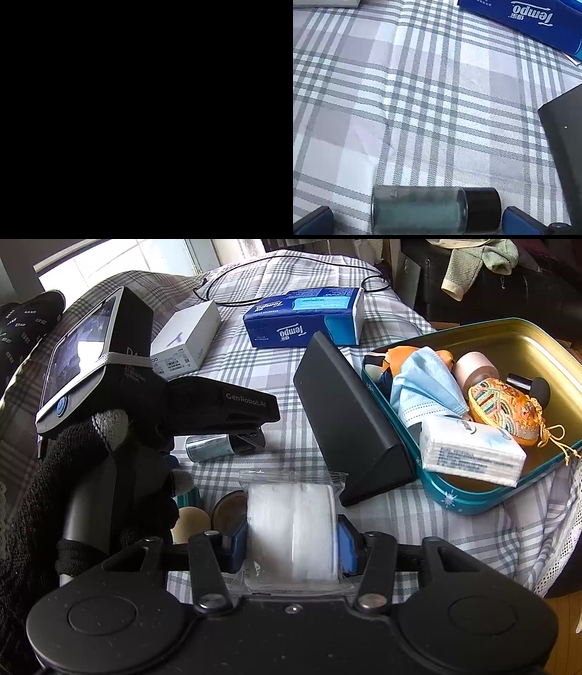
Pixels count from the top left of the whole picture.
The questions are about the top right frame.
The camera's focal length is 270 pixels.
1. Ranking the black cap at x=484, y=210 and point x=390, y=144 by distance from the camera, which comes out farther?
Point x=390, y=144 is further away.
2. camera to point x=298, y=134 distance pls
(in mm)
Roughly 162 mm from the viewpoint.
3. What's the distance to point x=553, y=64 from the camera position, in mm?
232 mm from the camera.
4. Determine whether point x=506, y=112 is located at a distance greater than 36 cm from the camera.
no
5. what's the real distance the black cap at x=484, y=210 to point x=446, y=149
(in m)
They're about 0.054 m apart.
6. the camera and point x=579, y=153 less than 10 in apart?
yes
